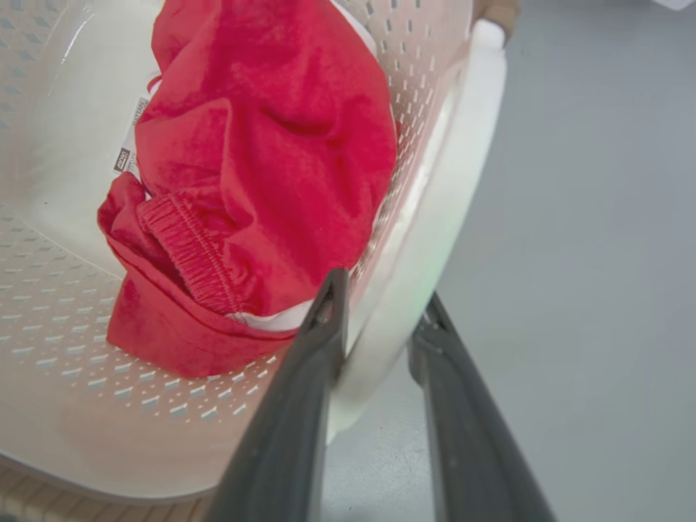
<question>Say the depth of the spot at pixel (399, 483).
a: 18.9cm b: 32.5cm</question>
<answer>b</answer>
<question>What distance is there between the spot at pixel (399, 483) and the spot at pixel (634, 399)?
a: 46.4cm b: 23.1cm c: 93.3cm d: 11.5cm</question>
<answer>b</answer>
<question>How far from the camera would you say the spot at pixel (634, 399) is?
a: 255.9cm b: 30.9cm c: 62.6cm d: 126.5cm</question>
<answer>b</answer>
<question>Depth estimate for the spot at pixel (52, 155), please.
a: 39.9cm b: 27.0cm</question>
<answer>b</answer>
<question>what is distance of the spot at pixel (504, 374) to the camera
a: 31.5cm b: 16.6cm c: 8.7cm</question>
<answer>a</answer>
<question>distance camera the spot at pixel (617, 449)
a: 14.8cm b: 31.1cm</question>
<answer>b</answer>
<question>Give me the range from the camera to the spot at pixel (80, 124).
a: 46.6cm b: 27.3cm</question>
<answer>b</answer>
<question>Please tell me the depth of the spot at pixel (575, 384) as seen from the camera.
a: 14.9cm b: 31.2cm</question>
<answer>b</answer>
